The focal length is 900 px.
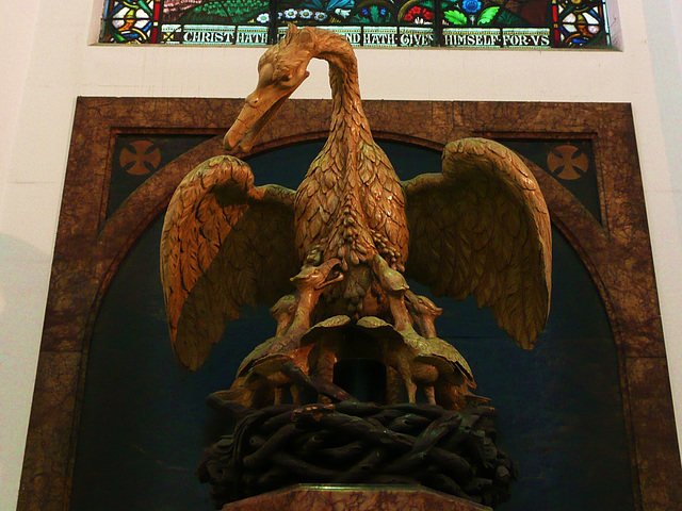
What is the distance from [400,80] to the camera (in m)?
3.79

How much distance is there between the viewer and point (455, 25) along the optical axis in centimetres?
407

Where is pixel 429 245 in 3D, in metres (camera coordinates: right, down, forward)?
(0.31, -0.04, 3.14)

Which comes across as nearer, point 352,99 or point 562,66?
point 352,99

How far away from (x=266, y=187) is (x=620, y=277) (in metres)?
1.43

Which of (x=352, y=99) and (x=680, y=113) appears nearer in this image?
(x=352, y=99)

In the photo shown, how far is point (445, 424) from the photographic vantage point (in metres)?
2.22

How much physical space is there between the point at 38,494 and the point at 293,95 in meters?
1.85

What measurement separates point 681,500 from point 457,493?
4.14 feet

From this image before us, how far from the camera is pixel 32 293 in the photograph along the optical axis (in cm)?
344

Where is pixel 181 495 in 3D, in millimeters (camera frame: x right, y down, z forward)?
(-562, 848, 3164)

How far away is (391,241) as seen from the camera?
2793mm

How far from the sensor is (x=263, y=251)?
3145 mm

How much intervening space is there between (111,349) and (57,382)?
9.0 inches

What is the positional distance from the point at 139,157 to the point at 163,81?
0.36 metres

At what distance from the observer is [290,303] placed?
2.67 m

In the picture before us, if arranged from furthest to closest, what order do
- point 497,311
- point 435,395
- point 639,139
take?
point 639,139, point 497,311, point 435,395

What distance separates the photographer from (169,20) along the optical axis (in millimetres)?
4074

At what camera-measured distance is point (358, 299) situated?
267 cm

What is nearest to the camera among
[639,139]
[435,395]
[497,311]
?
[435,395]

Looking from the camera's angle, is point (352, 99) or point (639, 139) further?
point (639, 139)

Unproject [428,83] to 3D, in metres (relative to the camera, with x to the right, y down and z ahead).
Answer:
(0.37, -0.73, 3.79)

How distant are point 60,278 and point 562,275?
1.94m
